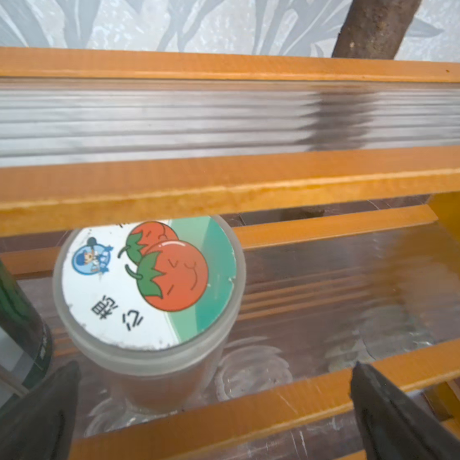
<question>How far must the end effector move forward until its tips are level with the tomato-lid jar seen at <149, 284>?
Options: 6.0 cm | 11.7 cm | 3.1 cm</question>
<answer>3.1 cm</answer>
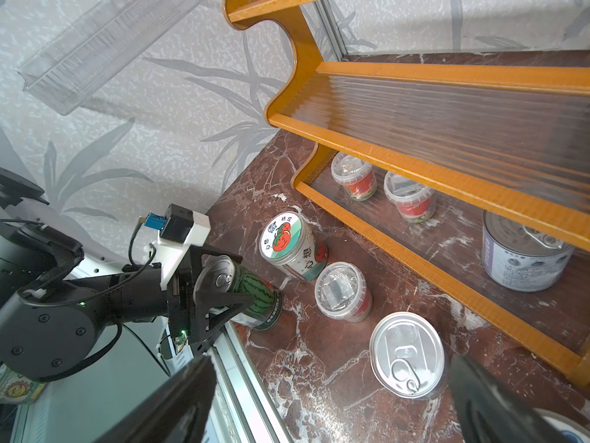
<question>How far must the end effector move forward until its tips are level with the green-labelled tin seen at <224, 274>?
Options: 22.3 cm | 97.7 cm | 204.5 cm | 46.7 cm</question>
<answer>22.3 cm</answer>
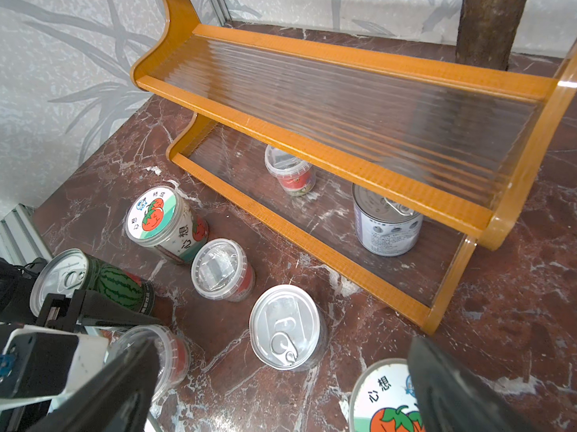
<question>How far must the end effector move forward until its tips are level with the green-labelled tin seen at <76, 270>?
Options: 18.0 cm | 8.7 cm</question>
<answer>18.0 cm</answer>
